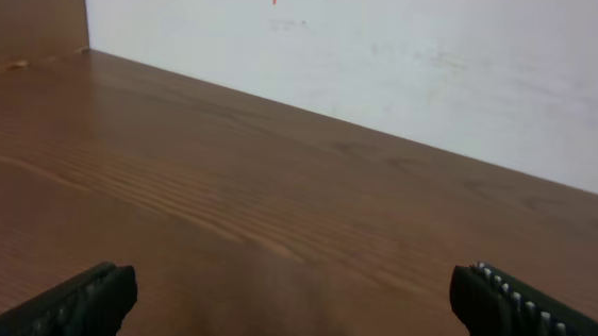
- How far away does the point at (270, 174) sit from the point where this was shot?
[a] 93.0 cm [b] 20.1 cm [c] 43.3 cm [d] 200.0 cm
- c
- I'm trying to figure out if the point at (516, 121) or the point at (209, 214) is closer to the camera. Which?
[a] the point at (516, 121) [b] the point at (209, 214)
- b
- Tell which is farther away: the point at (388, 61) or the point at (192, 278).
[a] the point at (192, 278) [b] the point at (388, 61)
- b
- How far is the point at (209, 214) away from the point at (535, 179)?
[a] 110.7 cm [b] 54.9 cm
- b
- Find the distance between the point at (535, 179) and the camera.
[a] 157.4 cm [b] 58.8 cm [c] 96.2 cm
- b
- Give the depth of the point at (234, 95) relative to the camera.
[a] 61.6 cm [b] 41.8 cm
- a
